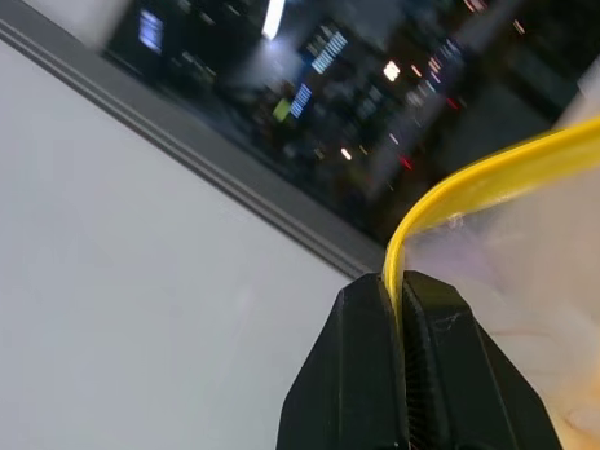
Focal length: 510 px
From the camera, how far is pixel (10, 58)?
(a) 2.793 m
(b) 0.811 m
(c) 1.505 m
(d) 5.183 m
b
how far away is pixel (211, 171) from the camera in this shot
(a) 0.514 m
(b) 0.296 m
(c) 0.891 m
c
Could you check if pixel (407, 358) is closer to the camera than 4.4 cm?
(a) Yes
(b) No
b
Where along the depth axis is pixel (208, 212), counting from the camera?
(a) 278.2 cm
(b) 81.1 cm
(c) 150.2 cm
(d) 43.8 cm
b
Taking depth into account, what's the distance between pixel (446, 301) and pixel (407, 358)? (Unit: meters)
0.012 m
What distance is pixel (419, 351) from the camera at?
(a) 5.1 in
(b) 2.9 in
b
